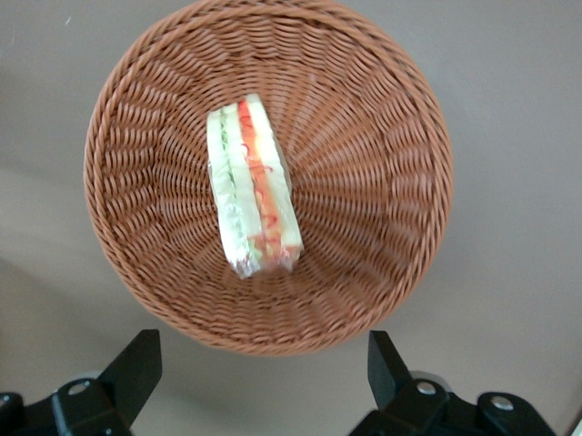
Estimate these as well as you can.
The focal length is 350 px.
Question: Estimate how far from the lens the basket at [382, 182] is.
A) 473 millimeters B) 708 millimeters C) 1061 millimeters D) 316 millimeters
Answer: D) 316 millimeters

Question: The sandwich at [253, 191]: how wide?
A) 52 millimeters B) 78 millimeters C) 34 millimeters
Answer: A) 52 millimeters

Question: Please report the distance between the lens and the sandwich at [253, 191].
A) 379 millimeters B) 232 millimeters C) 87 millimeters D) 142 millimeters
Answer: B) 232 millimeters

